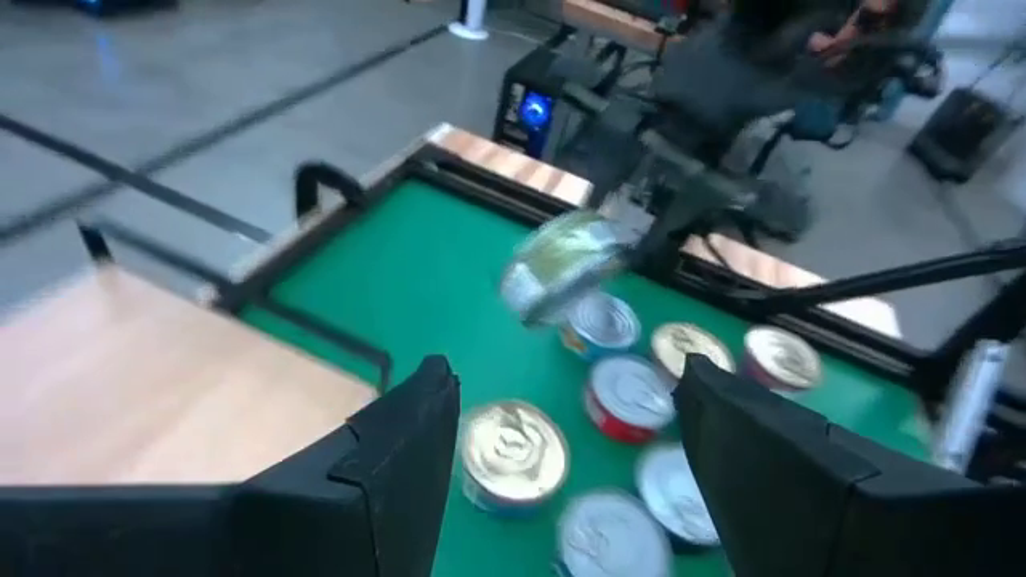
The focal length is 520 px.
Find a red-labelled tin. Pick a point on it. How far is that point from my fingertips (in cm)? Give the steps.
Where the fingertips would meet: pixel (566, 384), depth ~ 11.0 cm
Red-labelled tin: pixel (629, 401), depth ~ 49.1 cm
Ahead = object depth - fingertip depth = 49.1 - 11.0 = 38.1 cm
Right of the fingertips ~ 9.5 cm
Down from the fingertips ~ 8.3 cm
Distance = sqrt(ahead**2 + right**2 + down**2) = sqrt(38.1**2 + 9.5**2 + 8.3**2) = 40.1 cm
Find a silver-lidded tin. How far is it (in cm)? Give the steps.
Pixel: (515, 451)
Opposite edges: (515, 401), (515, 515)
Apparent size = 515 - 401 = 114 px
Physical size ~ 9.0 cm
Depth = focal length * physical size / apparent size = 520 * 9.0 / 114 = 41.1 cm
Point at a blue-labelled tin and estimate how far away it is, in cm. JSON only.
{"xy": [600, 330], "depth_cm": 55.3}
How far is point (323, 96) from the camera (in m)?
2.667
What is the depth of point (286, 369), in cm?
29.7
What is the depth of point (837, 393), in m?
0.613
